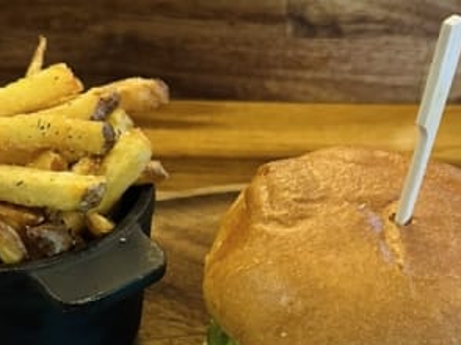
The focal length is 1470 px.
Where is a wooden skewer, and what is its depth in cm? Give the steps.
Pixel: (431, 108)
Edge pixels: (400, 225), (457, 14)
Span in the image = √((457 - 400)² + (225 - 14)²) = 219 px
Real span ≈ 6.6 cm
Distance from the camera = focal length · real span / span in the image = 1470 · 6.6 / 219 = 44.3 cm
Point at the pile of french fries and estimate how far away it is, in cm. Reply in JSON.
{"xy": [7, 163], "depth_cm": 48.4}
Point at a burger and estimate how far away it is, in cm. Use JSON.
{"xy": [372, 323], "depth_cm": 46.9}
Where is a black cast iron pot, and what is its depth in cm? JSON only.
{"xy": [27, 309], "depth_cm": 49.3}
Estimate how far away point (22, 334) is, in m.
0.505
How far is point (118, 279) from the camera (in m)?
0.474
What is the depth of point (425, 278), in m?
0.474
